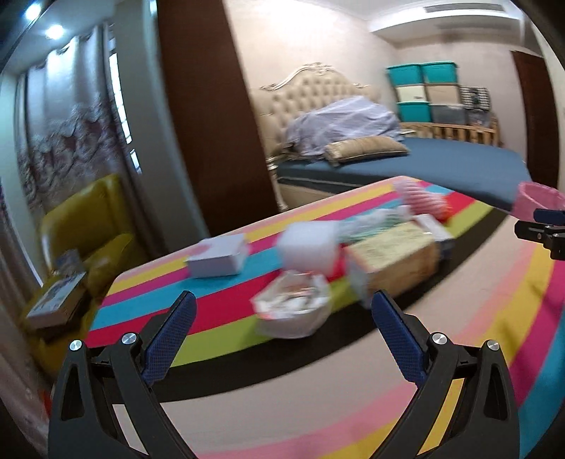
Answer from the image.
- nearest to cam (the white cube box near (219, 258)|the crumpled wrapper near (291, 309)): crumpled wrapper
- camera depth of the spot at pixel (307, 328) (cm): 18.8
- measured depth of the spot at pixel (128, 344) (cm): 6.1
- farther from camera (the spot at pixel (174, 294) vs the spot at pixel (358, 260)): spot at pixel (174, 294)
